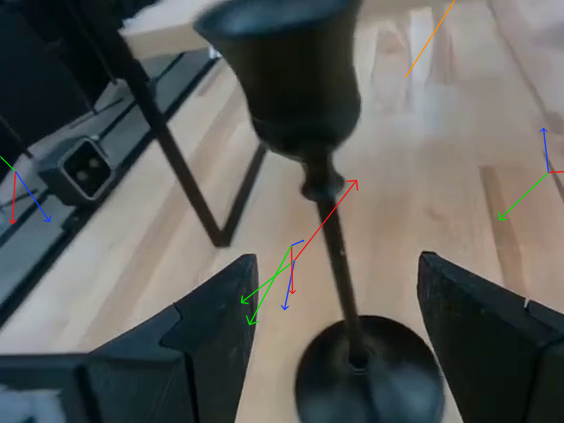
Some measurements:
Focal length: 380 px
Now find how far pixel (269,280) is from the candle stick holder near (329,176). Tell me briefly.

160 millimetres or so.

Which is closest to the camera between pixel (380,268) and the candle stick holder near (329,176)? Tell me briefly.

Pretty sure it's the candle stick holder near (329,176).

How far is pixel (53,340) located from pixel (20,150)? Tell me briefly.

They're about 2697 millimetres apart.

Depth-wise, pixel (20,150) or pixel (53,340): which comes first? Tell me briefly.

That's pixel (53,340).

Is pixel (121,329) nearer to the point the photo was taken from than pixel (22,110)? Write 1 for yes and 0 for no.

1

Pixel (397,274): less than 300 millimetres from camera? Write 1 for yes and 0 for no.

1

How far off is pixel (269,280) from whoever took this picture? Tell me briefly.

It's 239 millimetres away.

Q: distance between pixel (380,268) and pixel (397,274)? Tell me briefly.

~11 millimetres

